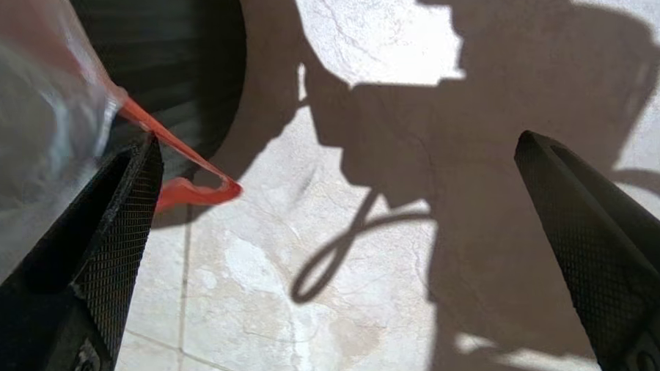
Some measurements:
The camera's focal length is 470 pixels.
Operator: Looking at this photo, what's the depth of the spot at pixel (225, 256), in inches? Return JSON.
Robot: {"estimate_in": 12}
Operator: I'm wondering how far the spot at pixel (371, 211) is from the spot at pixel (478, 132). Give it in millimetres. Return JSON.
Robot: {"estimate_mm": 74}
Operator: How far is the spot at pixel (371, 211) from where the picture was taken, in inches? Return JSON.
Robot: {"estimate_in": 11}
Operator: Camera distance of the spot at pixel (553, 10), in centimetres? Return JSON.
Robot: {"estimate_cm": 21}
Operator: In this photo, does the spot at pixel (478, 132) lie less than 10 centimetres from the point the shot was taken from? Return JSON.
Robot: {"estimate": false}
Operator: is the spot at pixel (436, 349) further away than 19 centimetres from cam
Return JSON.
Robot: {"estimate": true}
